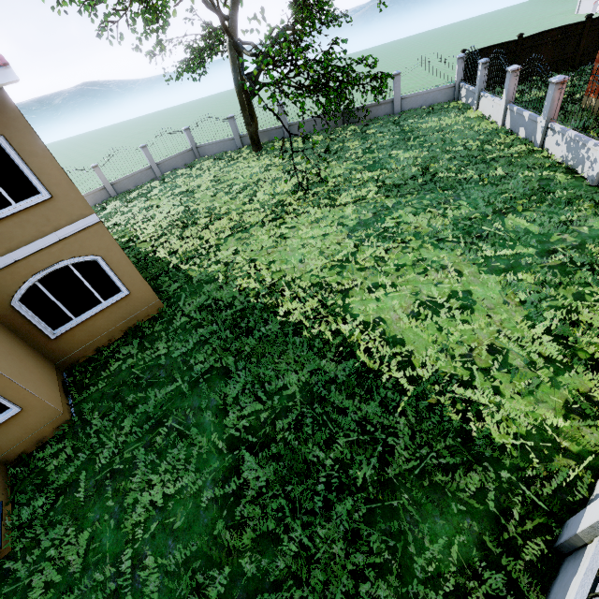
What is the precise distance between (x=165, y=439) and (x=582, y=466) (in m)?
7.16

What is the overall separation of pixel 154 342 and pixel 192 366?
1.87m

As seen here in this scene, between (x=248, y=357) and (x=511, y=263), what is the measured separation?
7147 mm

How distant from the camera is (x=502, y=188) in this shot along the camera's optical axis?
10281 millimetres

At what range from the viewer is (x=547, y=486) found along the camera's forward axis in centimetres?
418

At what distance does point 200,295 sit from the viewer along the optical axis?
9875 millimetres

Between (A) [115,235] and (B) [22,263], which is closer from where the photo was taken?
(B) [22,263]

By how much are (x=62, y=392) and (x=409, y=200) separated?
12.4m

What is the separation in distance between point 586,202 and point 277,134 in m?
19.0

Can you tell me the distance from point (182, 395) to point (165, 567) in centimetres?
309

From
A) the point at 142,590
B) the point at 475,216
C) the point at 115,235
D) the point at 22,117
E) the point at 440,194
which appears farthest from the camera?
the point at 115,235

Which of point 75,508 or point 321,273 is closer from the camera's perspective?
point 75,508

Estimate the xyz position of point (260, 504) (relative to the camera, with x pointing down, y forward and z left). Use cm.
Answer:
(338, 493, 64)

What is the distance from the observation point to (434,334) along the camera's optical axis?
6.78 metres

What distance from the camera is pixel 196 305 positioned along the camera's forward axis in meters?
9.30

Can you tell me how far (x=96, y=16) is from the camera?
13.6m

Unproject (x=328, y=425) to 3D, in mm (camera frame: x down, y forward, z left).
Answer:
(2448, 5824, -555)

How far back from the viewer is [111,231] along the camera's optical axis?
52.9ft

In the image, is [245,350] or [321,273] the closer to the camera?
[245,350]

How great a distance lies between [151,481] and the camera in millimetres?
5602

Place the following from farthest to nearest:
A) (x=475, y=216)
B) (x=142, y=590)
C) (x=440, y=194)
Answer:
(x=440, y=194)
(x=475, y=216)
(x=142, y=590)

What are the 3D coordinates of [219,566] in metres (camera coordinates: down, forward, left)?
(4.12, 4.62, 1.23)

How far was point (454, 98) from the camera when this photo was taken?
18.9 m
